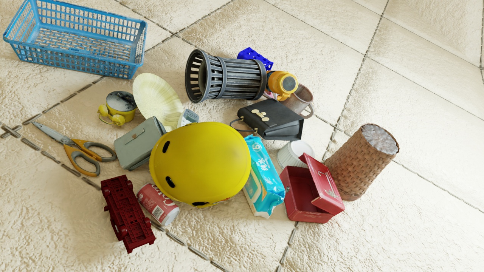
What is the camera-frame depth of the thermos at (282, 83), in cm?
114.5
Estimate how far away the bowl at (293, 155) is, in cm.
104.9
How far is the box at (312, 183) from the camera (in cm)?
95.3
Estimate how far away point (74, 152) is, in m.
0.829
